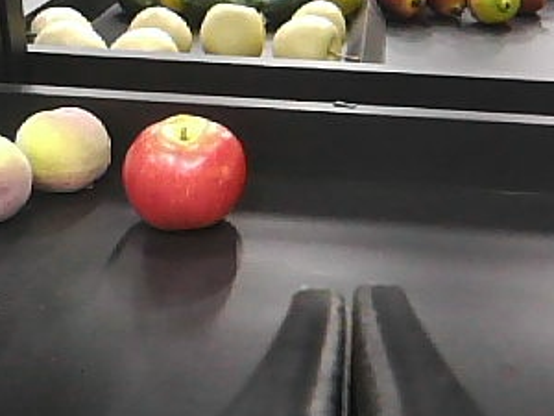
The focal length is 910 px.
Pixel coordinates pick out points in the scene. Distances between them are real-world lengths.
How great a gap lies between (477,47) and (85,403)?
0.86 metres

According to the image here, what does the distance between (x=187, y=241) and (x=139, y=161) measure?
7.7cm

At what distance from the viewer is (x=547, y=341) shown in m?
0.62

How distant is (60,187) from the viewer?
2.670 feet

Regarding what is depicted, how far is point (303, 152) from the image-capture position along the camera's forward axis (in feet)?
2.79

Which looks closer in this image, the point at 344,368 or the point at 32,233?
the point at 344,368

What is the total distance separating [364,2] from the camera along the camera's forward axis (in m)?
1.34

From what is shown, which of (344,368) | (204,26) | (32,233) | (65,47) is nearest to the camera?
(344,368)

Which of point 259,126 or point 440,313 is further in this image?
point 259,126

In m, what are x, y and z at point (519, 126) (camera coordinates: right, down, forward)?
(0.220, -0.073, 0.815)

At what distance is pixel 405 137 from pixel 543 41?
21.83 inches

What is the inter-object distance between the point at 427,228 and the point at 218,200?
18.0 centimetres

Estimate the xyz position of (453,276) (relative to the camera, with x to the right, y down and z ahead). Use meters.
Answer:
(0.136, 0.053, 0.705)

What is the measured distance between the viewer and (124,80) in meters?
0.96

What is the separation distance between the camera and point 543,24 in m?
1.37

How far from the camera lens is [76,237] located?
29.79 inches

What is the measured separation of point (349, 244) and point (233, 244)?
95 millimetres

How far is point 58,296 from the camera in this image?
0.68 metres

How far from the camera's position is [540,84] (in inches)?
35.78

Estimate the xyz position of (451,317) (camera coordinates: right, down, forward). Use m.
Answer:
(0.124, 0.078, 0.652)

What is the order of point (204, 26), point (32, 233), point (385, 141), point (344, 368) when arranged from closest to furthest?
point (344, 368), point (32, 233), point (385, 141), point (204, 26)

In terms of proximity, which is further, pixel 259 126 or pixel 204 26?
pixel 204 26

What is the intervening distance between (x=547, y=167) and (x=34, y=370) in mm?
482
